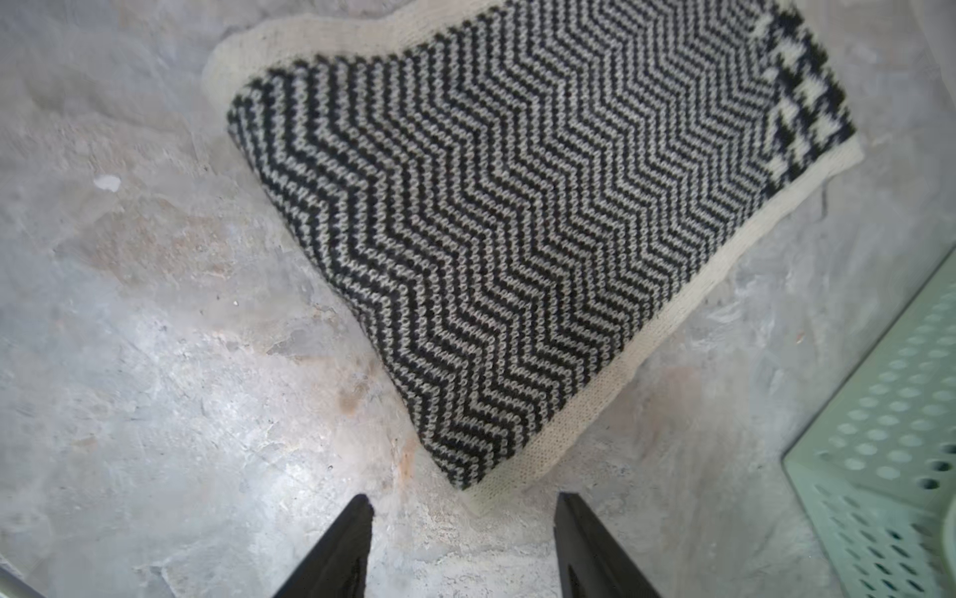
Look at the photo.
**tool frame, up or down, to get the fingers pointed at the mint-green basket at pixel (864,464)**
Down

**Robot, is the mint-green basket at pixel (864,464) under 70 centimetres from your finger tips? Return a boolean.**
True

